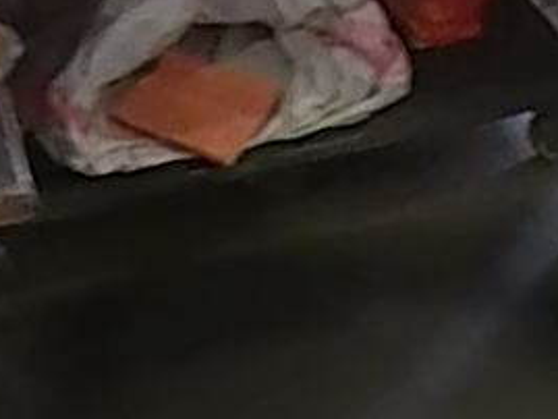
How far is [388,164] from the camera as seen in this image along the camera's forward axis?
190.8cm

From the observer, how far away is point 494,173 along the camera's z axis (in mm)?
1958

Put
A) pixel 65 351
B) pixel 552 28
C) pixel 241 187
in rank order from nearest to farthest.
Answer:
pixel 65 351 < pixel 241 187 < pixel 552 28

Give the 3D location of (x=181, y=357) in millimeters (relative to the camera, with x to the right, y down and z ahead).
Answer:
(-143, 218, 1699)

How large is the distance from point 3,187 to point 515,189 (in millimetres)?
1223

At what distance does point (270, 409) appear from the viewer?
166.3 centimetres

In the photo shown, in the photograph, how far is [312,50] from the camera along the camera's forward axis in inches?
69.44

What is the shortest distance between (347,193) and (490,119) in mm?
279

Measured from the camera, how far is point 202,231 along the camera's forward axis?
1.81 m

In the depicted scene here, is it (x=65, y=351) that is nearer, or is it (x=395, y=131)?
(x=65, y=351)

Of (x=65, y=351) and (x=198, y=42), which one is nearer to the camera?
(x=65, y=351)

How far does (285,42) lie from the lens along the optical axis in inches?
70.22

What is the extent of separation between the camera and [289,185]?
1.86 meters

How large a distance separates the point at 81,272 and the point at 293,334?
0.34m

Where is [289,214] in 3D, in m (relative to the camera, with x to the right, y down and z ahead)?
(0.017, 0.009, 1.841)

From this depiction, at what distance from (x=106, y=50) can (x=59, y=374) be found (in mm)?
468

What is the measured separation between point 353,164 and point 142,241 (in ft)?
1.21

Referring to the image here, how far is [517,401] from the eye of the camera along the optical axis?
5.525 ft

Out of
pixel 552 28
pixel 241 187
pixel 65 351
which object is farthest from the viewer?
pixel 552 28

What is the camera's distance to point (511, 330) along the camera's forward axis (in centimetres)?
176.2

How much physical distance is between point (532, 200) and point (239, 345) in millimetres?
561

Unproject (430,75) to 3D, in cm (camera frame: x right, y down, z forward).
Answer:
(24.7, -21.8, 190.7)

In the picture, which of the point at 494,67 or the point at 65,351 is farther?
the point at 494,67
